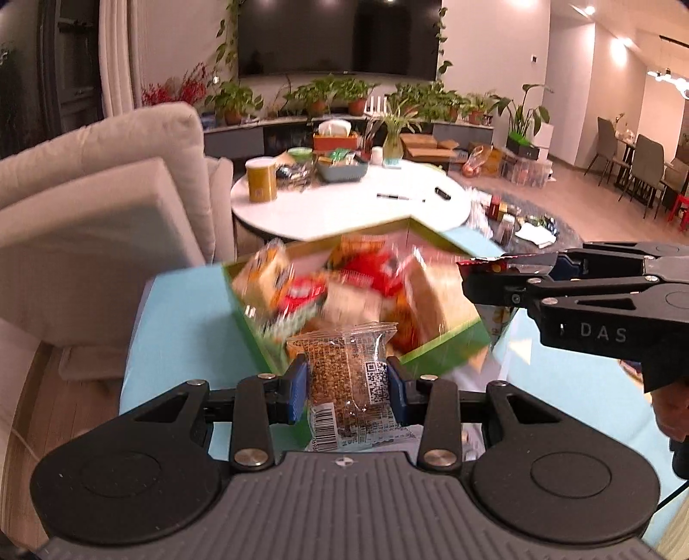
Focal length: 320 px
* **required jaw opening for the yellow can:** 83 mm
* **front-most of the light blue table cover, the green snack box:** the green snack box
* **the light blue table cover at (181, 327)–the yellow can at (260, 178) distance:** 592 mm
